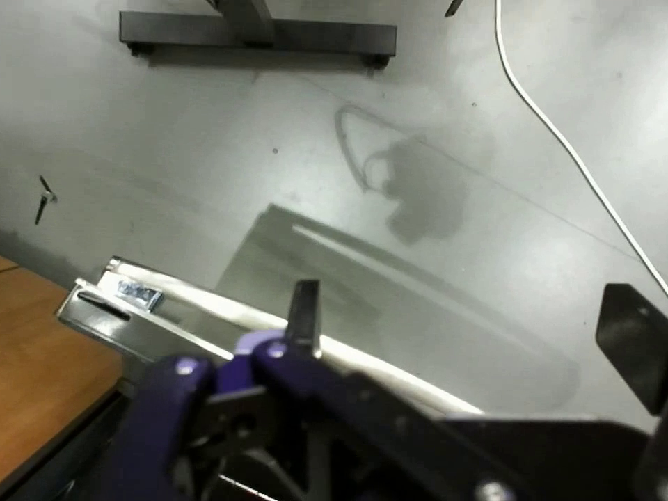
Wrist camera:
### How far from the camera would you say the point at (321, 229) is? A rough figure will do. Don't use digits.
one hundred twenty-three centimetres

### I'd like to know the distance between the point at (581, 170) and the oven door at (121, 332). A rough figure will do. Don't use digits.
one hundred ten centimetres

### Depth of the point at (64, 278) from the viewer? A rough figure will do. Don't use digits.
one hundred twenty-three centimetres

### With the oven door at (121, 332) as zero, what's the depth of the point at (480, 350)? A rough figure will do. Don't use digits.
seventy-nine centimetres

